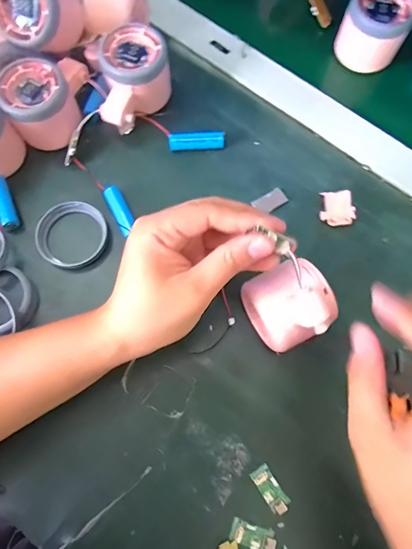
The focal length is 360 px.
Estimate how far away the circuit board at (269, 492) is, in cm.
26.5
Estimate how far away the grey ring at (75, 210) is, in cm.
31.3
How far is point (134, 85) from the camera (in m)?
0.306
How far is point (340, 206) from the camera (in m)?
0.316
